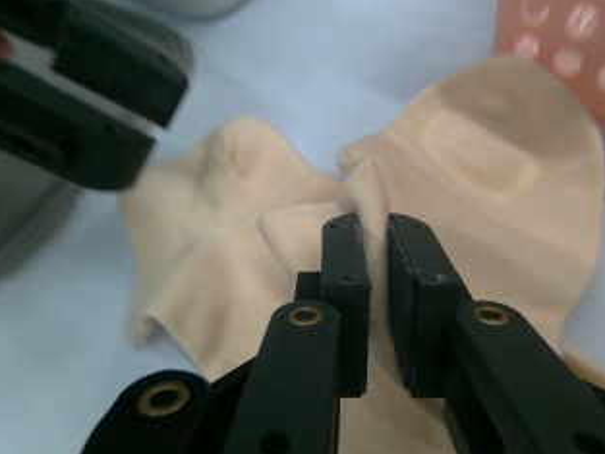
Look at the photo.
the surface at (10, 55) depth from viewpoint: 6.0 in.
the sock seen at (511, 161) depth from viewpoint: 5.5 in.
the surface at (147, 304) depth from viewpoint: 5.7 in.
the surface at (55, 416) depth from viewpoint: 5.8 in.
